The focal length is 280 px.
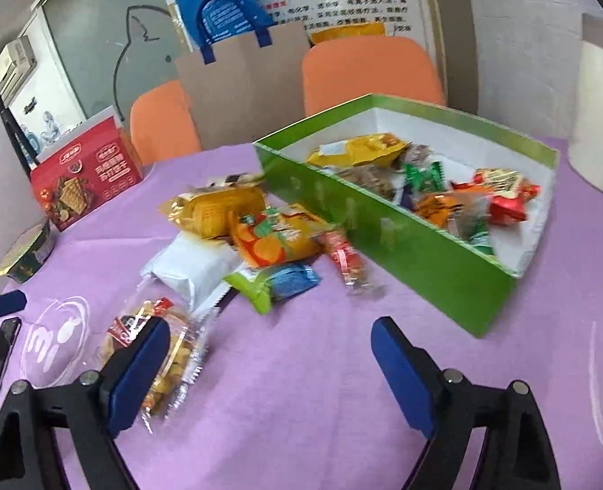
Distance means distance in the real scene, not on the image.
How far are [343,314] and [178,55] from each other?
4.033 ft

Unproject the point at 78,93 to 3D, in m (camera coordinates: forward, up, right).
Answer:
(0.995, 0.880, -1.229)

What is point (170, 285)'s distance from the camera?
219mm

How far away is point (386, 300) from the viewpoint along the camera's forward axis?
0.197 metres

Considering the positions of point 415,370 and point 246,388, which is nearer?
point 415,370

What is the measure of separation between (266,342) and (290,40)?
30.25 inches

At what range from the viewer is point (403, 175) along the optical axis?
30.0cm

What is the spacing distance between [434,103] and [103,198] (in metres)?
0.781

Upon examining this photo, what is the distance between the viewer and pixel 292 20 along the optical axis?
73.4 cm

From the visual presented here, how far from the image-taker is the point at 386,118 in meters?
0.361

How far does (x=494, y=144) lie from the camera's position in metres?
0.244

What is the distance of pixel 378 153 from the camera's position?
0.274 m

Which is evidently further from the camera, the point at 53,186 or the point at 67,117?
the point at 67,117

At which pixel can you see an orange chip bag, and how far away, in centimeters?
[270, 239], 21.1 centimeters

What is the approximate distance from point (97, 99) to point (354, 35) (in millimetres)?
1324

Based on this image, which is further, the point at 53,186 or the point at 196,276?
the point at 53,186

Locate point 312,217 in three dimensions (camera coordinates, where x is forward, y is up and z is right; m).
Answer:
(0.254, 0.025, 0.010)

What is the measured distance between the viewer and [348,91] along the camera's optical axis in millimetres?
593
